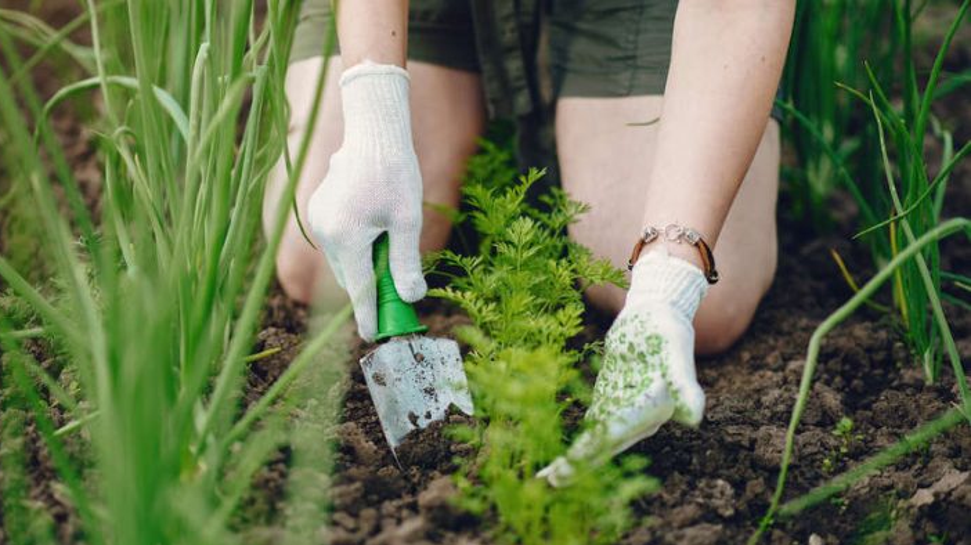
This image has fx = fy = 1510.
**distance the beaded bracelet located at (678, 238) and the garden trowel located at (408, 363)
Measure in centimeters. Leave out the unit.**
20.9

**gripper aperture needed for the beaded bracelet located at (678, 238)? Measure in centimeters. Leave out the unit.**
5.5

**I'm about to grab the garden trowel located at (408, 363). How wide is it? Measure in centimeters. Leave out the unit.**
6.8

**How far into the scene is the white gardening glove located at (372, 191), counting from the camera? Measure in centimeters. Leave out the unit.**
110.1

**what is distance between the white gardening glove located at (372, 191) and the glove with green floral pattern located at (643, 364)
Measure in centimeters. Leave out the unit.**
24.8

